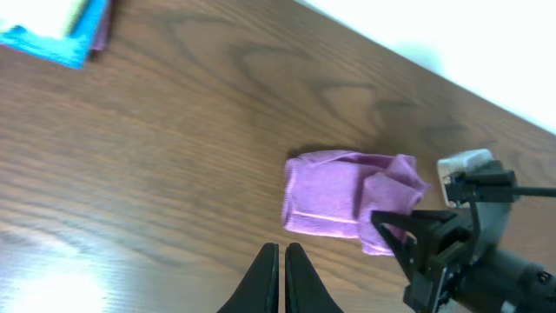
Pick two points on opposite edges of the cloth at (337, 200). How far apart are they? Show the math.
Actual size ≈ 14.2 cm
Endpoints: (285, 197), (413, 206)
Size in pixels = √((413 − 285)² + (206 − 197)²) = 128 px
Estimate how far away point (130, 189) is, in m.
0.29
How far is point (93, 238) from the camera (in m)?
0.28
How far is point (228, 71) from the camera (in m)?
0.34
